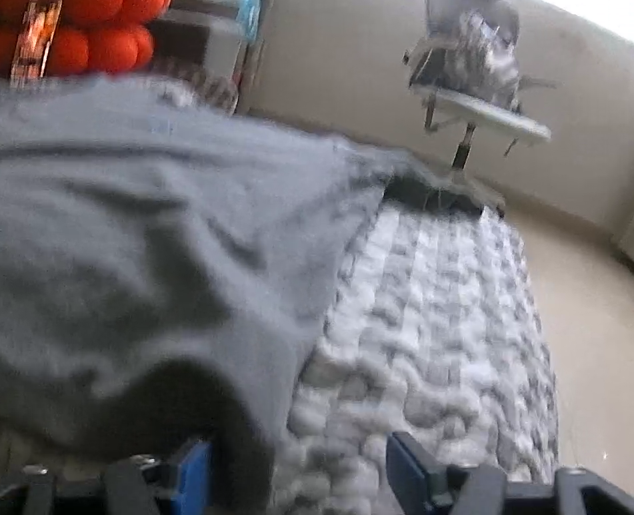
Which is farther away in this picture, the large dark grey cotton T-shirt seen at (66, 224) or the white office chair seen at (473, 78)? the white office chair
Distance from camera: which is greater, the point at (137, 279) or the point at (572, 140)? the point at (572, 140)
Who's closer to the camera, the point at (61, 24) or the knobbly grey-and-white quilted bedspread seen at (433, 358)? the knobbly grey-and-white quilted bedspread seen at (433, 358)
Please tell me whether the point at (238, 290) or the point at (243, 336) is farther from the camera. the point at (238, 290)
